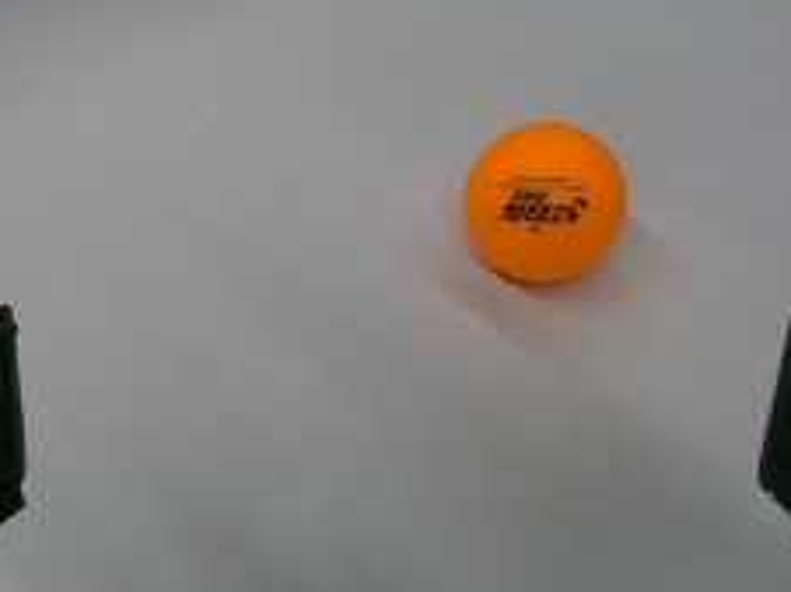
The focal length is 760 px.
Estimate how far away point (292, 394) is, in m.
0.183
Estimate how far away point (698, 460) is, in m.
0.167
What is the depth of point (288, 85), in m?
0.262
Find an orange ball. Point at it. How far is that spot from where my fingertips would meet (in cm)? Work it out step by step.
Where the fingertips would meet: at (374, 317), depth ≈ 11.2 cm
Orange ball: at (544, 194), depth ≈ 17.7 cm
Forward = object depth − fingertip depth = 17.7 − 11.2 = 6.5 cm
Right of the fingertips ≈ 4.5 cm
Down from the fingertips ≈ -2.5 cm
Straight-line distance = √(forward² + right² + down²) = √(6.5² + 4.5² + (-2.5)²) = 8.3 cm
